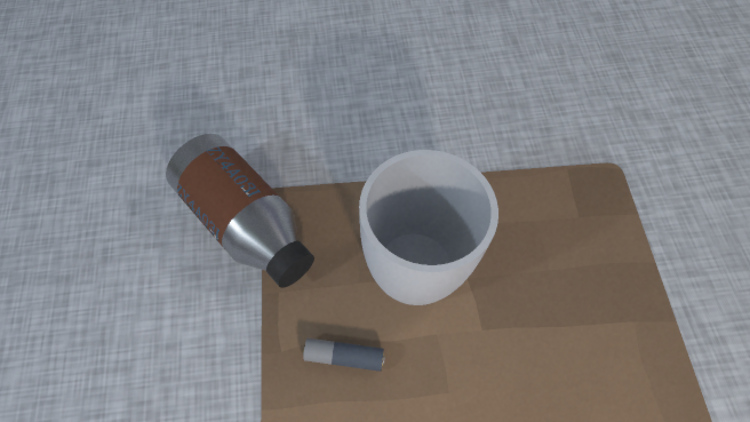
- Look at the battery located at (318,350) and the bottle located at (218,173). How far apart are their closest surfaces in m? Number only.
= 0.04
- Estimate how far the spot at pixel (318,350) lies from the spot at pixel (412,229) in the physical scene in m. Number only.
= 0.11
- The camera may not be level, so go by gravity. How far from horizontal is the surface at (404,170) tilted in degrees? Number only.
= 89
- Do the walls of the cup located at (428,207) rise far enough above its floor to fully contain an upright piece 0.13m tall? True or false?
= False.
